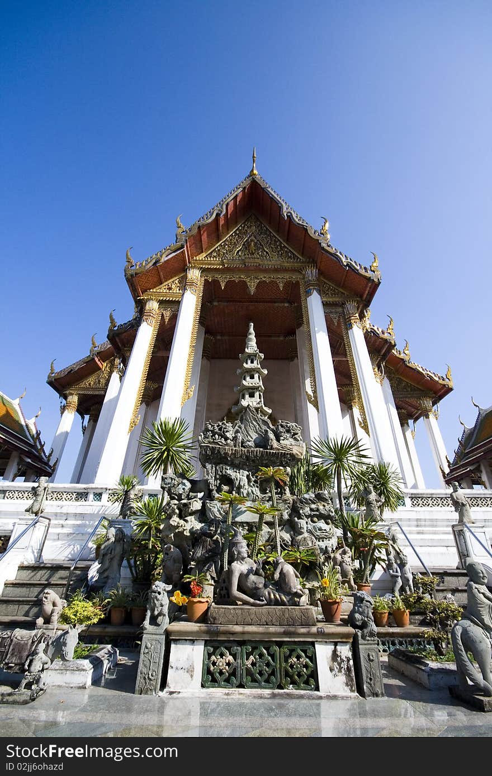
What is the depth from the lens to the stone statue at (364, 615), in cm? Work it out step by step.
Opposite edges: (358, 590), (364, 639)
Actual size across the line of sight ≈ 38.8 cm
Size in the image = √((364 - 358)² + (639 - 590)²) = 49 px
Focal length ≈ 400 px
Depth = focal length × actual size / size in the image = 400 × 38.8 / 49 = 316.7 cm
